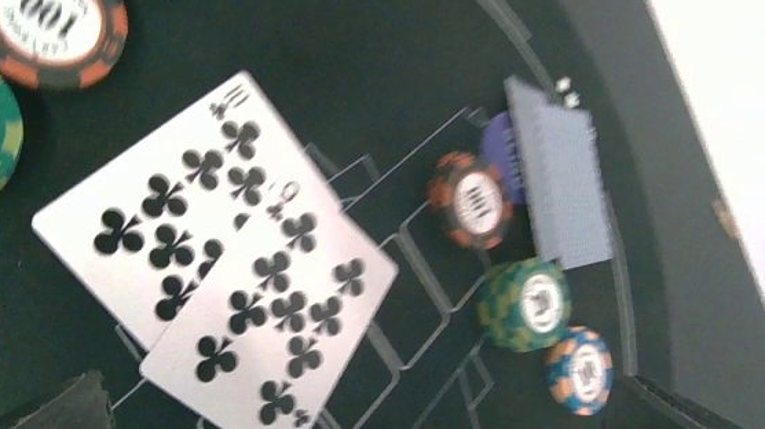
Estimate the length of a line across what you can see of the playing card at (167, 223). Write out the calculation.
Real span ≈ 8.5 cm
Endpoints: (87, 285), (290, 131)
Span in pixels = √((290 − 87)² + (285 − 131)²) = 255 px
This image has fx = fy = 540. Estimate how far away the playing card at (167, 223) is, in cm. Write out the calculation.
Distance = focal length × real span ÷ span in pixels = 540 × 8.5 ÷ 255 = 18.0 cm
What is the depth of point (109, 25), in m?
0.153
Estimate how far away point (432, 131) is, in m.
0.237
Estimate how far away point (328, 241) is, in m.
0.200
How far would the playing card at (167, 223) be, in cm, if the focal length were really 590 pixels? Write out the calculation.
Distance = focal length × real span ÷ span in pixels = 590 × 8.5 ÷ 255 = 19.7 cm
